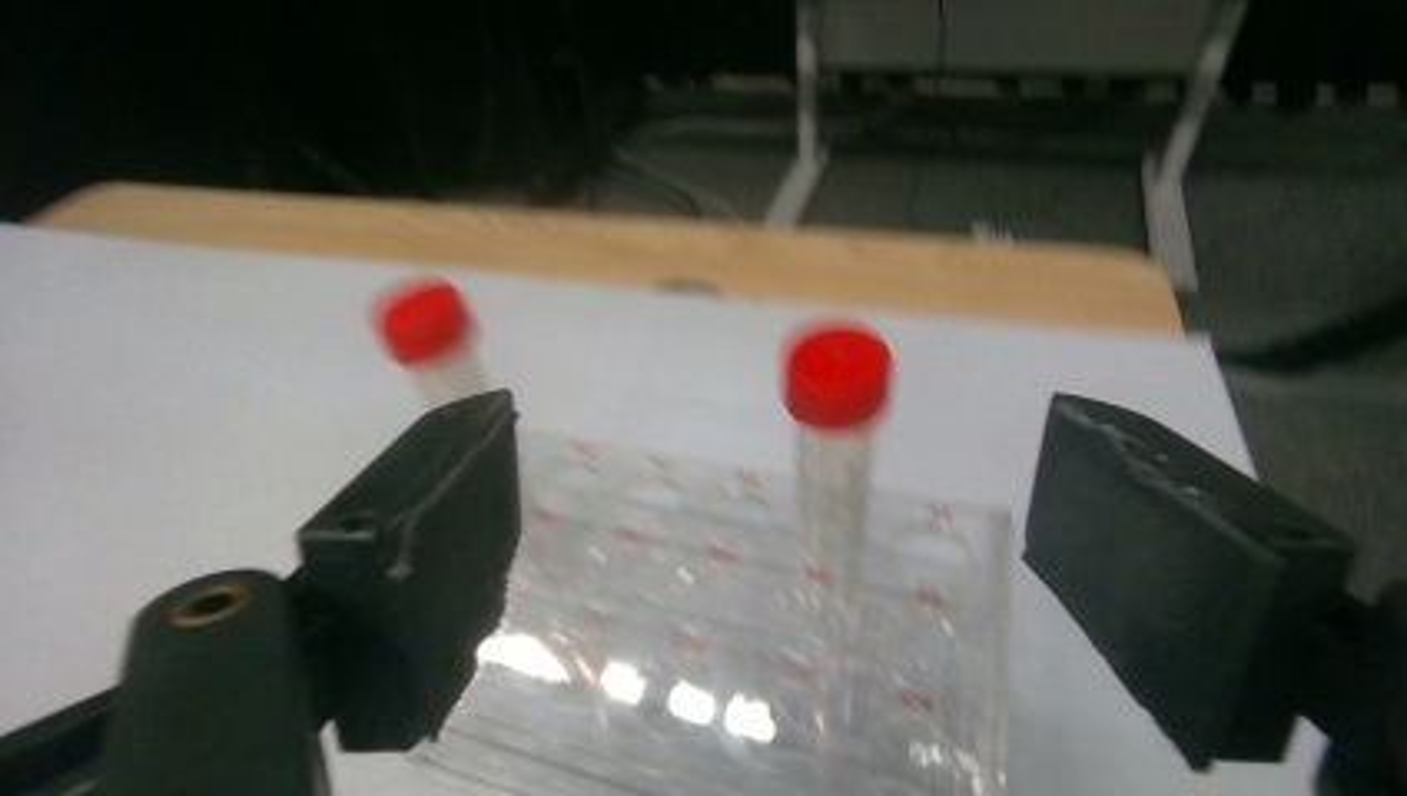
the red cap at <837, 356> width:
1.8cm
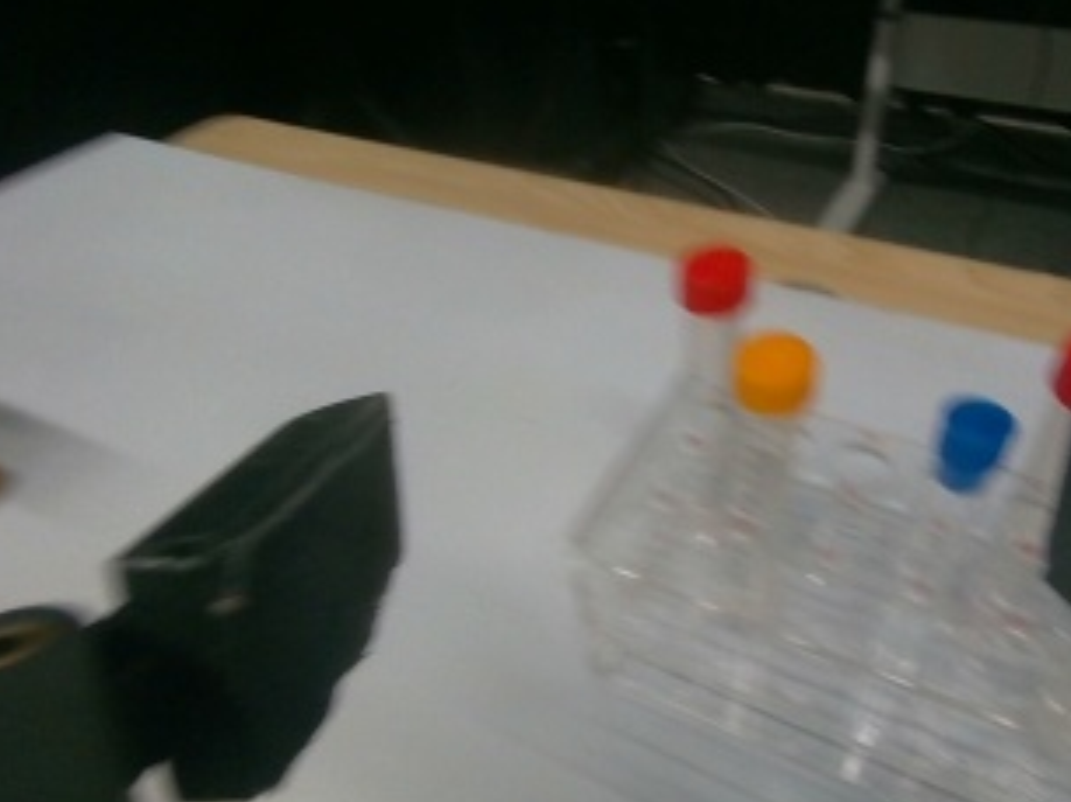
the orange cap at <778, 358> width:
1.8cm
